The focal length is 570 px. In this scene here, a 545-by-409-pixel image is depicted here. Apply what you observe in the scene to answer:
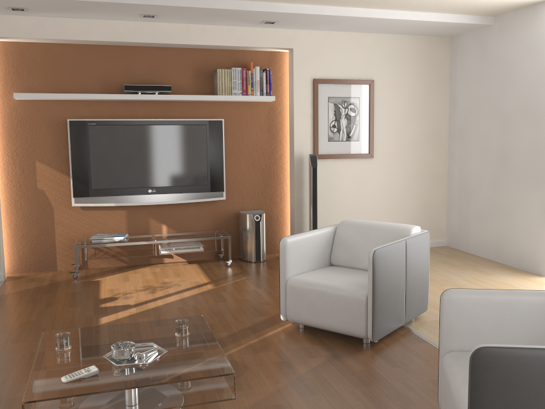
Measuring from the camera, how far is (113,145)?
5.98 m

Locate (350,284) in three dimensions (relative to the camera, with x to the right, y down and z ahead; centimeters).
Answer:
(52, 53, 385)

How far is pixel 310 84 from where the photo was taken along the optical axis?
6.33 m

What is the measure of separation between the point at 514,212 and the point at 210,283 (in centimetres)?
316

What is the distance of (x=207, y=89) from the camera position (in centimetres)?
627

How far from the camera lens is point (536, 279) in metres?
5.37

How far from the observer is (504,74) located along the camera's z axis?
5.87 metres

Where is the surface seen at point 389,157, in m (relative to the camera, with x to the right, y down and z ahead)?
(1.38, -0.55, 6.70)

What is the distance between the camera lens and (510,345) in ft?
6.37

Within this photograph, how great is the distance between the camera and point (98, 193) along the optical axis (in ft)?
19.6

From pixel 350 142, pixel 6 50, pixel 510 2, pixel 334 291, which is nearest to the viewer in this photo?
pixel 334 291

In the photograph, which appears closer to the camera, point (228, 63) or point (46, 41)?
point (46, 41)

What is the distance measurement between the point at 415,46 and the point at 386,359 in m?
4.29

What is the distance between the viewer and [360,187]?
6642 mm

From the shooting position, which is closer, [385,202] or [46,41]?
[46,41]

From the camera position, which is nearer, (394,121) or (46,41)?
(46,41)

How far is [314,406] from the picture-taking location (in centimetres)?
294

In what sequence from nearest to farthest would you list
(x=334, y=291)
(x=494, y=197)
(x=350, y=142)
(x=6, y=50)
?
(x=334, y=291)
(x=6, y=50)
(x=494, y=197)
(x=350, y=142)

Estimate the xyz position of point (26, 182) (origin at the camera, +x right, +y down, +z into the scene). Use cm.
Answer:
(-248, -23, 587)

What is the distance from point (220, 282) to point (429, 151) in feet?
10.1

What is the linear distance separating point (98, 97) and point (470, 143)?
4.07 metres

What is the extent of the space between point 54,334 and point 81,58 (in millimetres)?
3526

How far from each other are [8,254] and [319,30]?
4.01m
